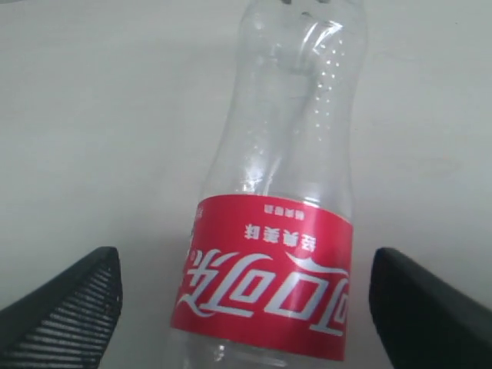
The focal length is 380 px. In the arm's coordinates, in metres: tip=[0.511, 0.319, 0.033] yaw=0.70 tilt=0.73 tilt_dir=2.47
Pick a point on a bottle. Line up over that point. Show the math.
Bottle: pixel (269, 285)
Where the gripper would land: (249, 275)
Error right in the image ≈ 0.007 m
Error up in the image ≈ -0.003 m
Image right, in the arm's axes = (cos(yaw), sin(yaw)) = (cos(0.70), sin(0.70)) = (0.765, 0.644)
Image up, in the arm's axes = (-sin(yaw), cos(yaw)) = (-0.644, 0.765)
Move = error right * image right + error up * image up = 0.007 * (0.765, 0.644) + (-0.003) * (-0.644, 0.765) = (0.007, 0.002) m
Target = tip + move = (0.511, 0.319) + (0.007, 0.002) = (0.518, 0.321) m
Length of the move = sqrt(0.007^2 + 0.002^2) = 0.007 m
Lined up to begin with (within 0.02 m)? 0.007 < 0.02, so yes
